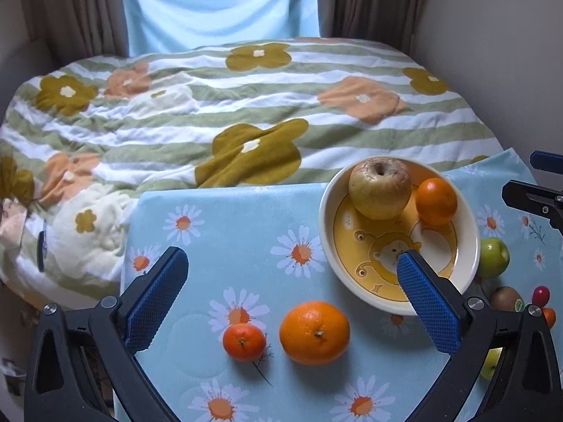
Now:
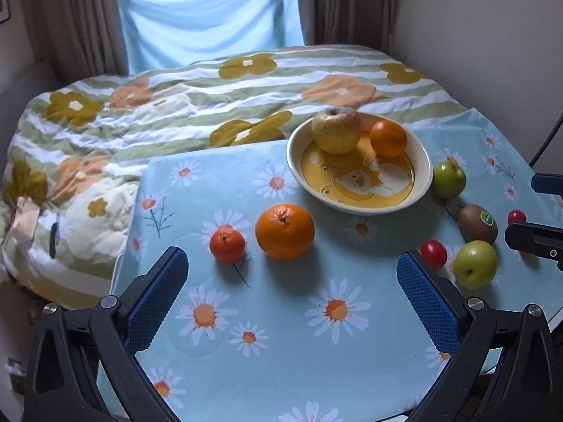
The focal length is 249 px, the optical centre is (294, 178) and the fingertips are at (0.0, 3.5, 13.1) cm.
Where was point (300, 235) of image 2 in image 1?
[334, 348]
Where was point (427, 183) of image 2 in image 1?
[473, 268]
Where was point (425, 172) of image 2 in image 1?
[470, 249]
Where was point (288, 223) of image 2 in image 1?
[324, 340]
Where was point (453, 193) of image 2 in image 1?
[493, 275]
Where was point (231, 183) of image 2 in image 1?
[244, 248]
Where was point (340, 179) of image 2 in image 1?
[378, 254]
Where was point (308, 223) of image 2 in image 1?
[344, 334]
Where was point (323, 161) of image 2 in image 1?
[359, 226]
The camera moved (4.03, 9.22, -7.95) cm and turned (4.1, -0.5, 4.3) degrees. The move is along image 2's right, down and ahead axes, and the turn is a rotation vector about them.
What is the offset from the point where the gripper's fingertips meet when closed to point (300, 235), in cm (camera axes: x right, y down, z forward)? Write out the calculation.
Match in image 1: (334, 348)
Lens distortion: too large to triangulate
Depth ≈ 23.3 cm
Right of the camera ≈ 0.6 cm
Down from the camera ≈ 5.5 cm
Offset = (right, down, depth) - fingertips = (0.6, 5.5, 23.3) - (0.0, 3.5, 13.1) = (0.6, 2.0, 10.2) cm
Would closing now pinch that exact spot? no
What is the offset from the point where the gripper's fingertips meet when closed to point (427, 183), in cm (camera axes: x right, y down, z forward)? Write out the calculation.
Match in image 1: (473, 268)
Lens distortion: too large to triangulate
Depth ≈ 27.5 cm
Right of the camera ≈ 16.4 cm
Down from the camera ≈ 0.6 cm
Offset = (right, down, depth) - fingertips = (16.4, 0.6, 27.5) - (0.0, 3.5, 13.1) = (16.4, -2.9, 14.4) cm
Would closing now pinch that exact spot? no
